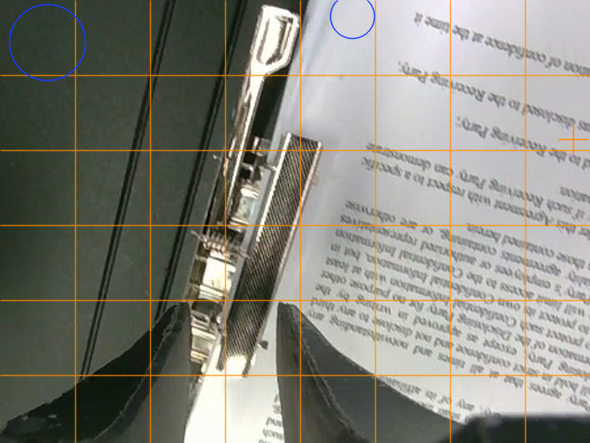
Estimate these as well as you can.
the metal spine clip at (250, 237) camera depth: 16.5 cm.
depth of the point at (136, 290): 17.6 cm.
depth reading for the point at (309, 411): 8.5 cm.
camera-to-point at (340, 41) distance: 15.8 cm.
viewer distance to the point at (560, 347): 17.1 cm.
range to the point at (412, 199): 16.5 cm.
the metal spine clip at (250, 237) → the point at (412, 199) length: 4.7 cm.
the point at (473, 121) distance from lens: 16.0 cm.
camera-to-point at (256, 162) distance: 16.5 cm.
